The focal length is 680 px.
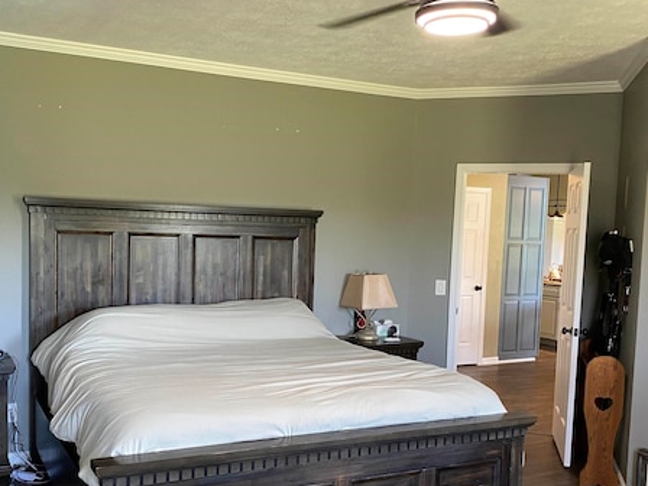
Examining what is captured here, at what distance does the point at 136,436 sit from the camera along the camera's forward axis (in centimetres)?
242

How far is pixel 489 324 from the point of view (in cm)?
848

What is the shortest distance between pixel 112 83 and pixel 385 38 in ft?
5.72

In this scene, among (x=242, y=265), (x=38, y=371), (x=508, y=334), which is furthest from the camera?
(x=508, y=334)

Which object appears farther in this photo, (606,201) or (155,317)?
(606,201)

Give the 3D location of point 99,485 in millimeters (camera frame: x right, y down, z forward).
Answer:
(-809, 872, 2356)

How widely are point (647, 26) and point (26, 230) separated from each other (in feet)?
12.0

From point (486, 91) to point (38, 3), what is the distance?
3.20 m

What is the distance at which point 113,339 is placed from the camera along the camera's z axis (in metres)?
3.73

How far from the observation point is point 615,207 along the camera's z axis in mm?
4949

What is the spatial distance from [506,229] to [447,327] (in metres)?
3.52

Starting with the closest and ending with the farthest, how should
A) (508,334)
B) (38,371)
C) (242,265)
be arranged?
(38,371) → (242,265) → (508,334)

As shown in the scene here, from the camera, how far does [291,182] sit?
5.00 meters

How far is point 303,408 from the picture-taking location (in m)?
2.77

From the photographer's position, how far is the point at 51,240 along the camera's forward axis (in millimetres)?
4091

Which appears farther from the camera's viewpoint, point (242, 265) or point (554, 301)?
point (554, 301)

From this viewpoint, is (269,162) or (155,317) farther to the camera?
(269,162)

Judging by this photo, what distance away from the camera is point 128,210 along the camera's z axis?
4.31 meters

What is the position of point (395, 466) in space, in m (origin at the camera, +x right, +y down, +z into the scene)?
(0.31, 0.96, 2.90)

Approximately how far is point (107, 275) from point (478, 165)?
2848 mm

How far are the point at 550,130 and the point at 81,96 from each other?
10.8 ft

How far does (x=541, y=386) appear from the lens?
7.17 meters

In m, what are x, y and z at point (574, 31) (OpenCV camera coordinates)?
(1.34, -1.13, 3.85)
